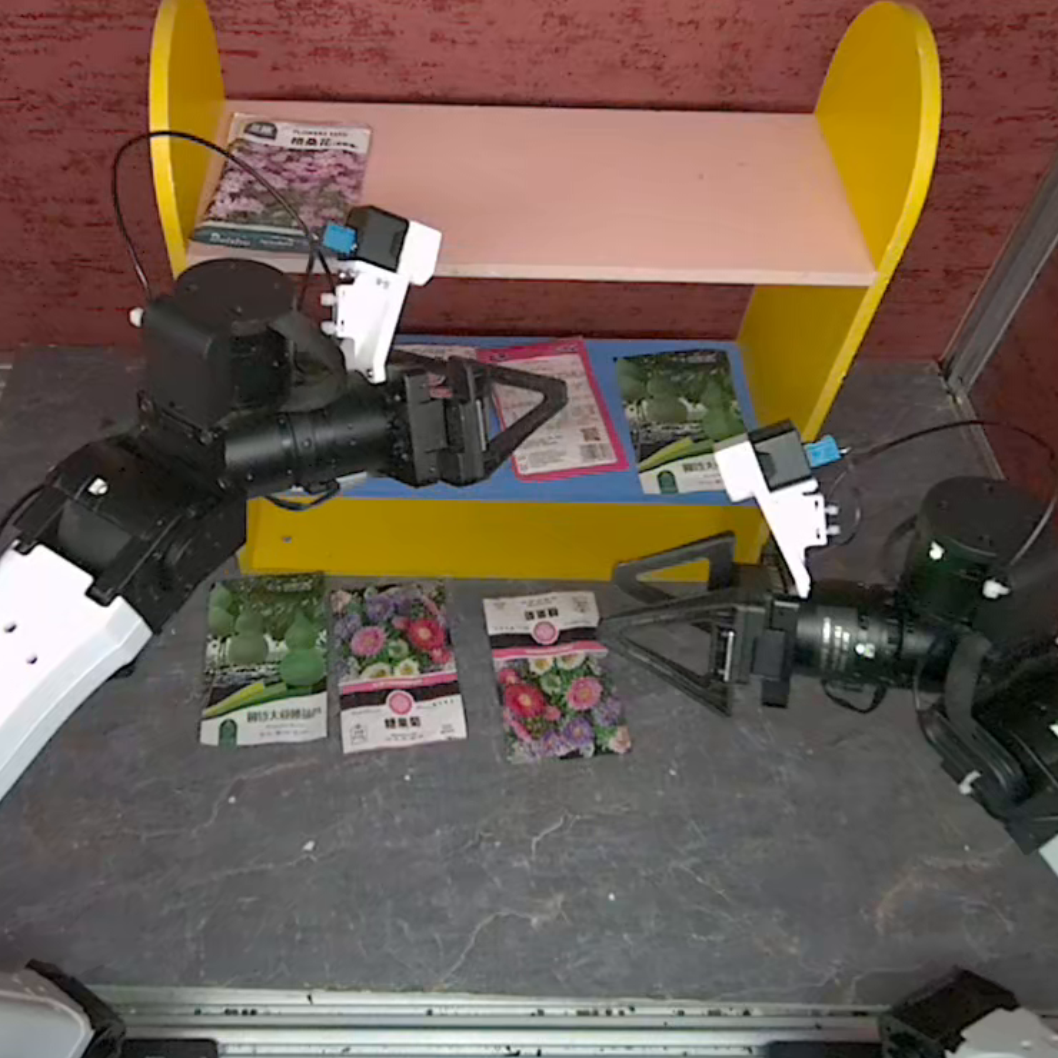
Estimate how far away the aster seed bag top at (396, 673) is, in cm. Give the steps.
Opposite edges: (336, 684), (455, 662)
True size ≈ 11.3 cm
Size in pixels = √((455 - 336)² + (684 - 662)²) = 121 px
Focal length ≈ 1040 px
Distance = focal length · true size / size in pixels = 1040 · 11.3 / 121 = 97.1 cm
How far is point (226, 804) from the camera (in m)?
0.897
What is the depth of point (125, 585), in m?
0.452
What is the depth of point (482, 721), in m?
0.949
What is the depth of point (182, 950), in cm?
82.5
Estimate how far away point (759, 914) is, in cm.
84.3
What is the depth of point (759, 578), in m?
0.563
